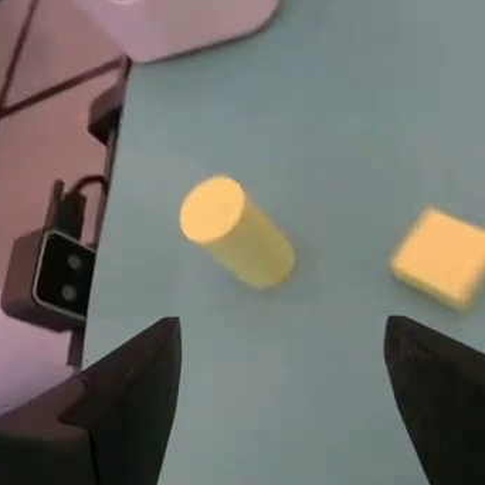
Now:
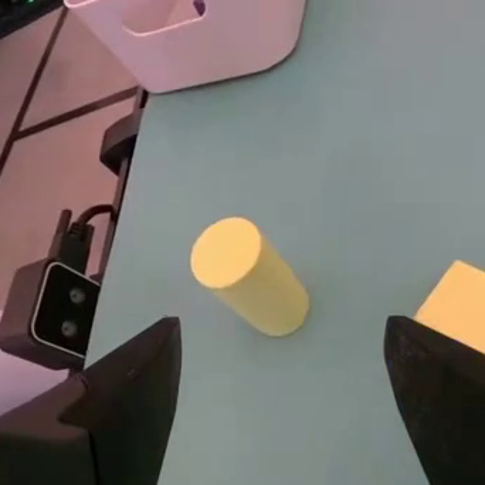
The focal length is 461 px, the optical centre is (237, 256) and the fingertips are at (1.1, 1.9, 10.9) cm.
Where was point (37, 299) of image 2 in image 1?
[37, 267]
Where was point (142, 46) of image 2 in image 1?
[126, 14]
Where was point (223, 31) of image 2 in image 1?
out of view
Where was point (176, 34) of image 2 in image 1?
[159, 2]
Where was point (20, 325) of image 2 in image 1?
[23, 291]
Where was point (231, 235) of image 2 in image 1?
[216, 194]
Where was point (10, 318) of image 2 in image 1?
[12, 285]
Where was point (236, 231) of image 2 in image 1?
[220, 190]
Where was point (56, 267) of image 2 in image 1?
[52, 235]
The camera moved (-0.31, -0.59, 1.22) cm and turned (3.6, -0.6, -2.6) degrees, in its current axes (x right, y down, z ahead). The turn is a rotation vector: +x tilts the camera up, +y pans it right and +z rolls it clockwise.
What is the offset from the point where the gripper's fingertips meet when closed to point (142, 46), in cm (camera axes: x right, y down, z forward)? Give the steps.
Same point in image 1: (126, 14)
Lens distortion: small
Corrected for the turn = (126, 14) rotated by (-3.6, 0.6, 2.6) degrees = (144, 46)
Disparity in x = 144 − 142 = 2 px, too small to triangulate
Estimated depth ≈ 30.3 cm
Right of the camera = (x − centre x) × depth ÷ focal length = (142 − 237) × 30.3 ÷ 461 = -6.2 cm
Down from the camera = (y − centre y) × depth ÷ focal length = (46 − 256) × 30.3 ÷ 461 = -13.8 cm
Offset = (right, down, depth) − fingertips = (-6.2, -13.8, 30.3) − (1.1, 1.9, 10.9) = (-7.3, -15.7, 19.4) cm
Between the fingers? no
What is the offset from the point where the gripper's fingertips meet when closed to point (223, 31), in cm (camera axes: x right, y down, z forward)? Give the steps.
Same point in image 1: out of view, so can't triangulate
Estimated depth ≈ 27.9 cm
Right of the camera = (x − centre x) × depth ÷ focal length = (223 − 237) × 27.9 ÷ 461 = -0.8 cm
Down from the camera = (y − centre y) × depth ÷ focal length = (31 − 256) × 27.9 ÷ 461 = -13.6 cm
Offset = (right, down, depth) − fingertips = (-0.8, -13.6, 27.9) − (1.1, 1.9, 10.9) = (-1.9, -15.5, 17.0) cm
Between the fingers? no
